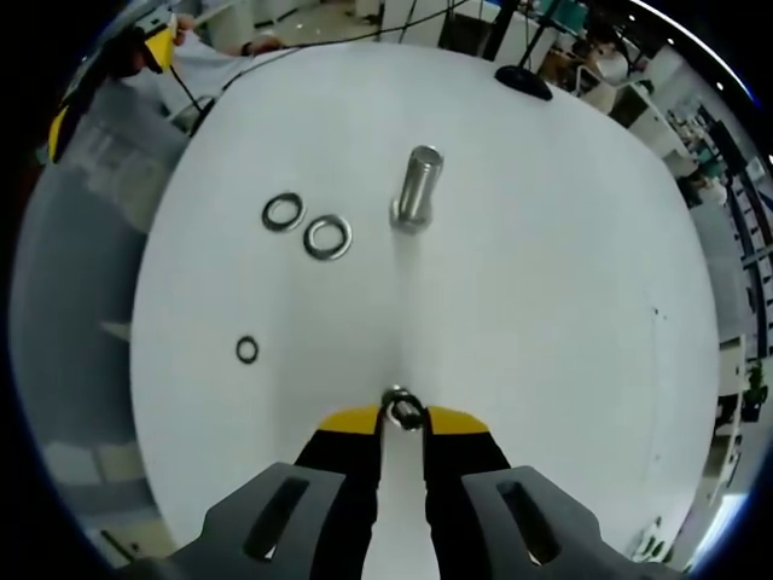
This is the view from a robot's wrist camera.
Before I pick it up, is the small washer located at (331, 220) wider than 0.02 m?
Answer:
Yes
